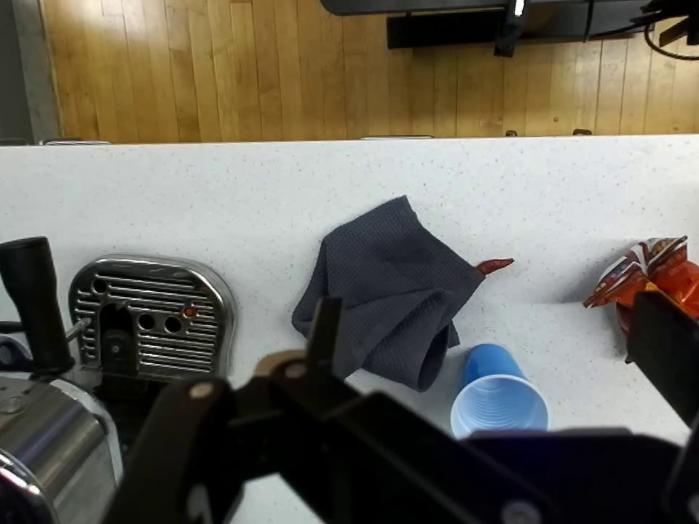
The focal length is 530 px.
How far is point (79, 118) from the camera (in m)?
1.479
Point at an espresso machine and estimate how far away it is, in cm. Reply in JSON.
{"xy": [64, 415], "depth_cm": 38.4}
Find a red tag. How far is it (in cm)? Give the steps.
Position in the image: (495, 267)
Opposite edges: (477, 270), (512, 258)
Size in the image = sqrt((512 - 477)^2 + (270 - 258)^2) = 37 px
Actual size ≈ 3.9 cm
Depth = focal length * actual size / size in the image = 530 * 3.9 / 37 = 55.9 cm
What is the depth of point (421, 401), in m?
0.628
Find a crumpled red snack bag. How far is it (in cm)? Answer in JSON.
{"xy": [682, 284], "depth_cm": 50.1}
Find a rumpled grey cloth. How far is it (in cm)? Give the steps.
Position in the image: (395, 270)
Opposite edges: (319, 249), (458, 339)
Size in the image = sqrt((458 - 319)^2 + (339 - 249)^2) = 166 px
Actual size ≈ 18.3 cm
Depth = focal length * actual size / size in the image = 530 * 18.3 / 166 = 58.4 cm
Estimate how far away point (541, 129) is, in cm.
135.6
